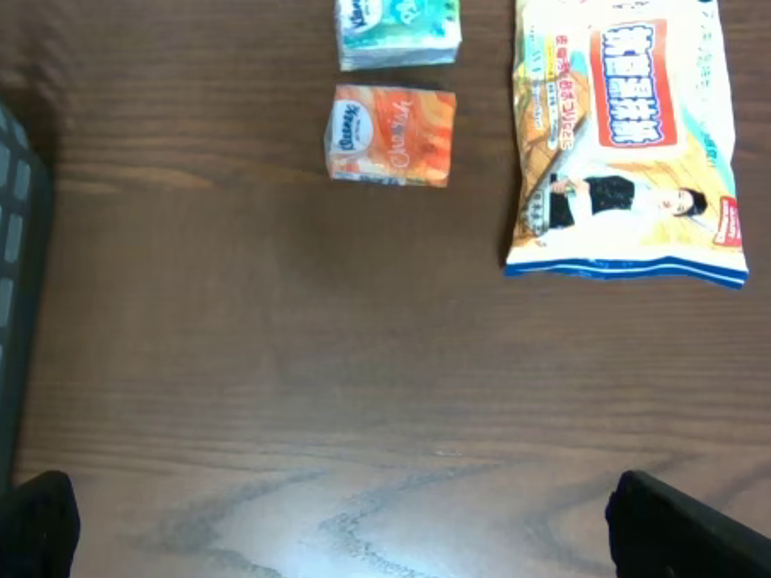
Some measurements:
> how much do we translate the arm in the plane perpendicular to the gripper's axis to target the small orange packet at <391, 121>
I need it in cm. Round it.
3 cm right and 3 cm up.
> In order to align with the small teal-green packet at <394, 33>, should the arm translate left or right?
Right.
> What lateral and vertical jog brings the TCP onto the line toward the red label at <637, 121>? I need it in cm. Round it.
17 cm right and 3 cm up.
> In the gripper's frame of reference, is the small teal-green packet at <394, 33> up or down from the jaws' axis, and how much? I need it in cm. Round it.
7 cm up.
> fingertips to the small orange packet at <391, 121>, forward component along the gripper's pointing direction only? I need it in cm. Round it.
Around 27 cm.
